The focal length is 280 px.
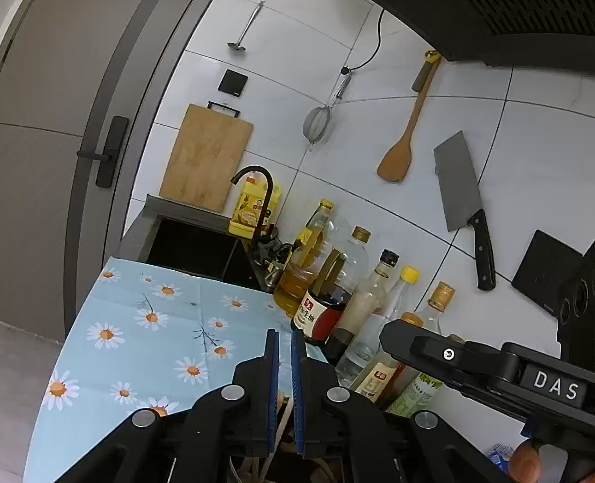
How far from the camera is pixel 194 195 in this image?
3.333 ft

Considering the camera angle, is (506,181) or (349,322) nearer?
(506,181)

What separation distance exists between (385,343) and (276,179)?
103.8 centimetres

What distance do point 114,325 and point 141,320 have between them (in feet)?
0.168

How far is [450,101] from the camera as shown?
0.495 metres

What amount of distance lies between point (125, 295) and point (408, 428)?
0.526m

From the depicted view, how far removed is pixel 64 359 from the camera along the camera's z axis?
0.258 meters

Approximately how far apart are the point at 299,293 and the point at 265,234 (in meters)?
0.436

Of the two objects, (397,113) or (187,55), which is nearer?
(397,113)

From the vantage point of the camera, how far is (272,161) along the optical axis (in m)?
1.089

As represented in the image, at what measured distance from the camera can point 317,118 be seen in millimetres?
939

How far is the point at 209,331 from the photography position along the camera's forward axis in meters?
0.475

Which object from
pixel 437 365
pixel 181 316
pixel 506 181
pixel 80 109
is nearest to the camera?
pixel 437 365

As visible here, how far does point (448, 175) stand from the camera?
45.9 cm

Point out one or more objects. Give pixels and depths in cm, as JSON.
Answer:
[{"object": "cleaver", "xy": [462, 200], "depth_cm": 41.9}, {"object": "black sink", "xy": [197, 248], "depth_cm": 101.8}]

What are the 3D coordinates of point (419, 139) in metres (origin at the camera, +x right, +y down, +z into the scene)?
(0.269, -0.231, 0.564)

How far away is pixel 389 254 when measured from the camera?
0.492 meters

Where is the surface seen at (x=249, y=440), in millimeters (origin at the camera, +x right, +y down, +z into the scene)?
(-12, 53, 61)
